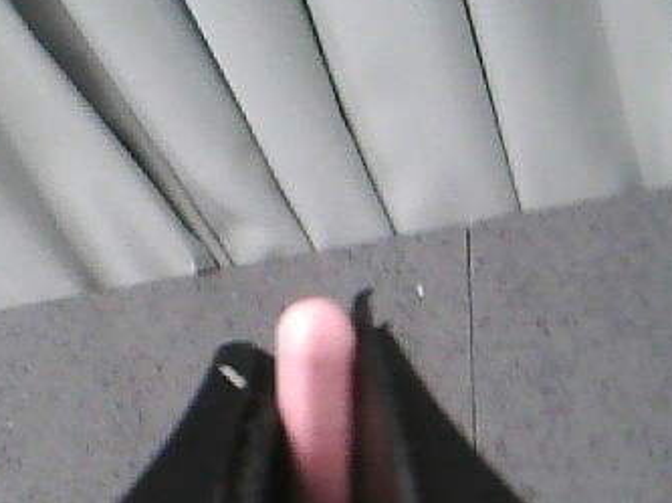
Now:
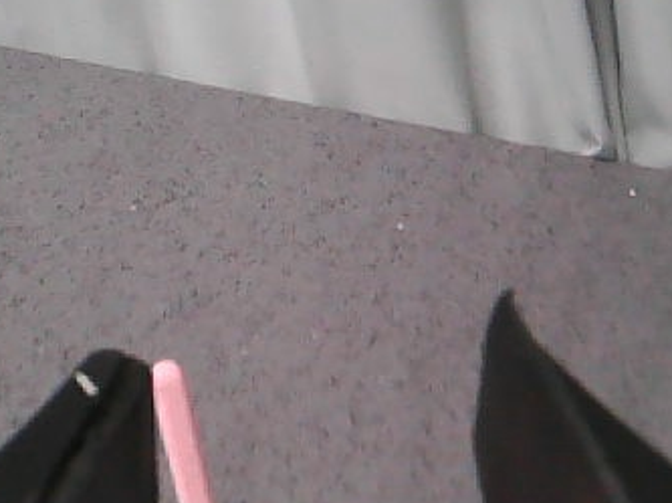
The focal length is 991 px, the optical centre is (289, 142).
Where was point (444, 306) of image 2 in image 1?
[55, 493]
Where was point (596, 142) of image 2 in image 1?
[190, 258]
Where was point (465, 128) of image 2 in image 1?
[77, 289]
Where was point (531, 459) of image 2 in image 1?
on the gripper
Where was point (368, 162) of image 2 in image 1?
out of view
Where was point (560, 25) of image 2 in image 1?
[98, 160]
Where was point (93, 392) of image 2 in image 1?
on the gripper
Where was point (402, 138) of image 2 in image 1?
[13, 324]
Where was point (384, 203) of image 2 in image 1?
out of view
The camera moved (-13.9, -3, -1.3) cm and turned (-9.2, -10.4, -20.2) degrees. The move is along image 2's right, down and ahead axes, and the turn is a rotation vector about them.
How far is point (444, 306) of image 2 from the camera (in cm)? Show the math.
In image 1: (55, 493)
Lens distortion: small
Without the rotation = (55, 493) rotated by (9.2, 10.4, 20.2) degrees = (169, 253)
Parallax in x = 169 - 444 = -275 px
Pixels from centre = 169 - 289 = -120 px
Depth = (focal length × move right - pixels from centre × move ahead) / parallax = (991 × (-13.9) - (-120) × (-1.3)) / (-275) = (-13774.9 - 156) / (-275) = -13930.9 / (-275) = 50.7 cm
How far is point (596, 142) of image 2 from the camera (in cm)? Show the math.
In image 1: (190, 258)
Lens distortion: small
Without the rotation = (190, 258) rotated by (9.2, 10.4, 20.2) degrees = (361, 91)
Parallax in x = 361 - 596 = -235 px
Pixels from centre = 361 - 289 = 72 px
Depth = (focal length × move right - pixels from centre × move ahead) / parallax = (991 × (-13.9) - 72 × (-1.3)) / (-235) = (-13774.9 - (-93.6)) / (-235) = -13681.3 / (-235) = 58.2 cm
